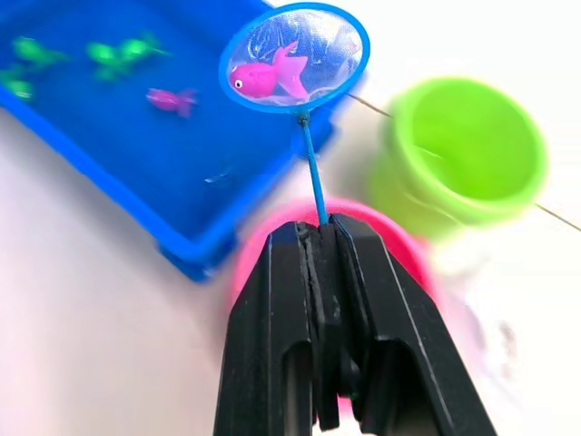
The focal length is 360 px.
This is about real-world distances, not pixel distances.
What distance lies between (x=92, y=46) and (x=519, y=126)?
358 millimetres

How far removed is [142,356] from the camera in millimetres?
243

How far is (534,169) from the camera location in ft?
0.796

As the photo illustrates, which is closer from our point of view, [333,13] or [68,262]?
[333,13]

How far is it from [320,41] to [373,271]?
146 millimetres

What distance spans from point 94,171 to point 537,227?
1.205 feet

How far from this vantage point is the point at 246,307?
63 mm

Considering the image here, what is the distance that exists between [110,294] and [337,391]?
0.780 ft

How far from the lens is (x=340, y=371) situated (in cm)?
6.1

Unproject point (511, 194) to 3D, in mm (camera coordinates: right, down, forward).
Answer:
(158, -14, 251)

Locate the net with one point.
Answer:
(296,56)

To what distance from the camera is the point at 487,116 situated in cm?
27.7

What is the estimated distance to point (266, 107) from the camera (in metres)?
0.170

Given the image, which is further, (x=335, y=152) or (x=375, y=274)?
(x=335, y=152)

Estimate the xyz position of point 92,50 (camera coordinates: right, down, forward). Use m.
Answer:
(-0.173, -0.144, 0.308)

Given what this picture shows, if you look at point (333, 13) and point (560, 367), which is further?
point (560, 367)

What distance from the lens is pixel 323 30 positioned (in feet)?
0.579

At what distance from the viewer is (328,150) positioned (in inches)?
12.41
